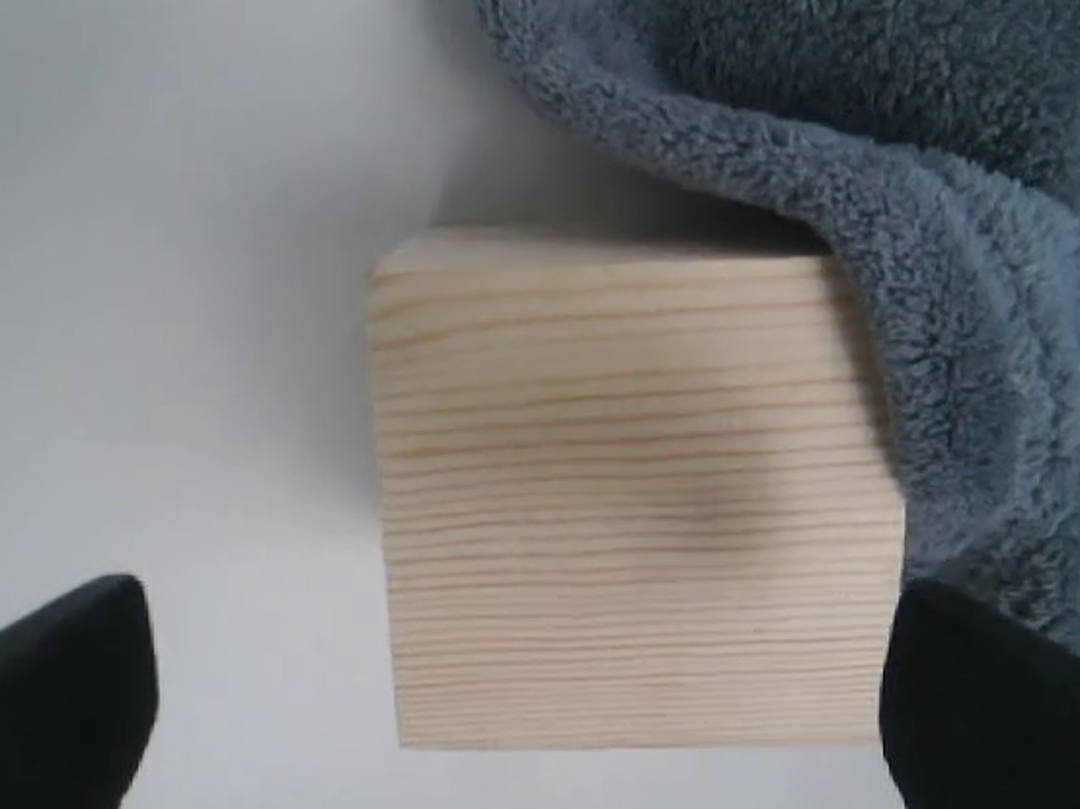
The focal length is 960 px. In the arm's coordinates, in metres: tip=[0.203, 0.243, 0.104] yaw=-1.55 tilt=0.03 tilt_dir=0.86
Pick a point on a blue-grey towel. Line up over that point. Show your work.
Blue-grey towel: pixel (897, 156)
Going straight down, the gripper lands at: (519, 576)
Error right in the image ≈ 0.052 m
Error up in the image ≈ 0.064 m
Image right, in the arm's axes = (cos(yaw), sin(yaw)) = (cos(-1.55), sin(-1.55)) = (0.021, -1.000)
Image up, in the arm's axes = (-sin(yaw), cos(yaw)) = (1.000, 0.021)
Move = error right × image right + error up × image up = 0.052 × (0.021, -1.000) + 0.064 × (1.000, 0.021) = (0.065, -0.051) m
New position = tip + move = (0.203, 0.243) + (0.065, -0.051) = (0.268, 0.192) m
Length of the move = √(0.065² + (-0.051)²) = 0.083 m
Lined up before moving (within 0.02 m)? 0.083 ≥ 0.02, so no
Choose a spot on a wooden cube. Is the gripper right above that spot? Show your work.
Wooden cube: pixel (636, 513)
Going straight down, the gripper lands at: (519, 576)
Error right in the image ≈ 0.018 m
Error up in the image ≈ 0.012 m
Image right, in the arm's axes = (cos(yaw), sin(yaw)) = (cos(-1.55), sin(-1.55)) = (0.021, -1.000)
Image up, in the arm's axes = (-sin(yaw), cos(yaw)) = (1.000, 0.021)
Move = error right × image right + error up × image up = 0.018 × (0.021, -1.000) + 0.012 × (1.000, 0.021) = (0.012, -0.018) m
New position = tip + move = (0.203, 0.243) + (0.012, -0.018) = (0.215, 0.225) m
Length of the move = √(0.012² + (-0.018)²) = 0.022 m
Lined up (within 0.02 m)? 0.022 ≥ 0.02, so no
